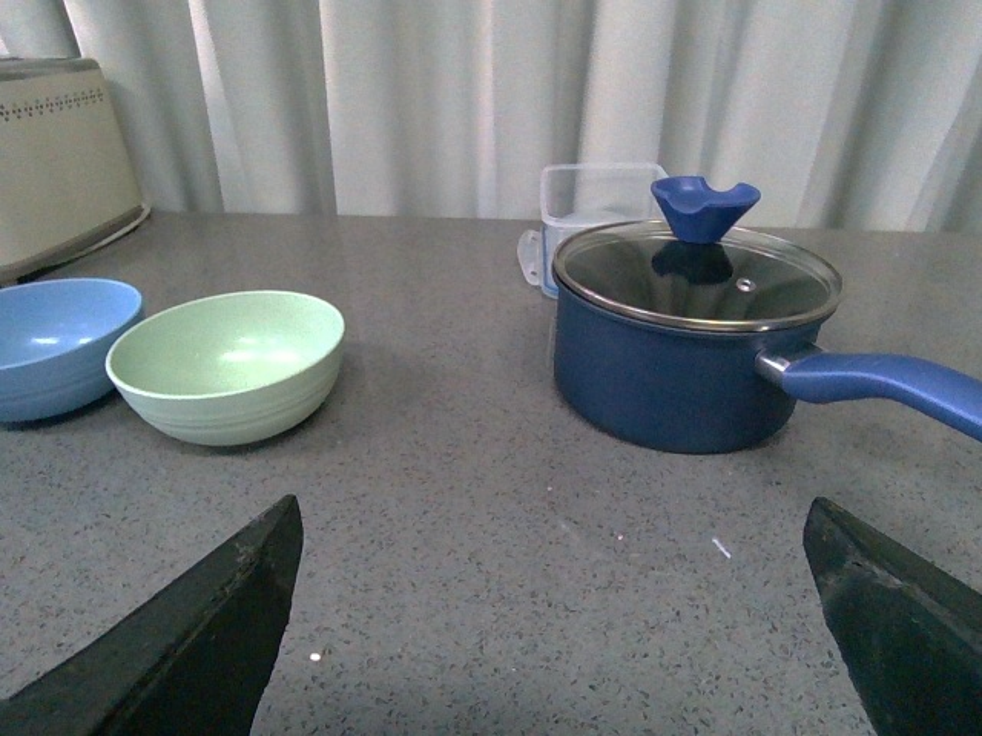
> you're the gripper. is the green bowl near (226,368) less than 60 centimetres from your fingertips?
Yes.
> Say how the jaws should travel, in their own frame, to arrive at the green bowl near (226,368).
Left 19.4 centimetres, down 13.8 centimetres and forward 29.2 centimetres.
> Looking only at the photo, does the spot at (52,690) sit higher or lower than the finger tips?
Lower.
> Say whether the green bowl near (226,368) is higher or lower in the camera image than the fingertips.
Higher.
